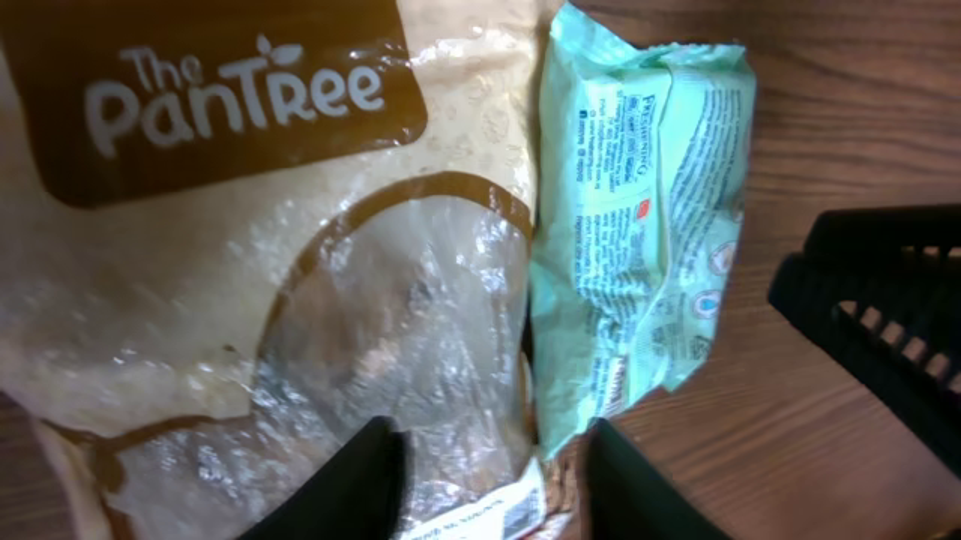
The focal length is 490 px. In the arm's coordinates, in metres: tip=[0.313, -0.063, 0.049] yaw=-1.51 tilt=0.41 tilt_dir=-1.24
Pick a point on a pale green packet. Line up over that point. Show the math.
Pale green packet: pixel (646, 110)
Where the gripper would land: (400, 317)
Offset right in the image ≈ 0.057 m
Offset up in the image ≈ 0.061 m
Image right, in the arm's axes = (cos(yaw), sin(yaw)) = (cos(-1.51), sin(-1.51)) = (0.061, -0.998)
Image up, in the arm's axes = (-sin(yaw), cos(yaw)) = (0.998, 0.061)
Move = offset right · image right + offset up · image up = 0.057 · (0.061, -0.998) + 0.061 · (0.998, 0.061) = (0.064, -0.053) m
Target = tip + move = (0.313, -0.063) + (0.064, -0.053) = (0.377, -0.116) m
Distance to move = √(0.064² + (-0.053)²) = 0.083 m
Lined up before the move (within 0.02 m)? 0.083 ≥ 0.02, so no
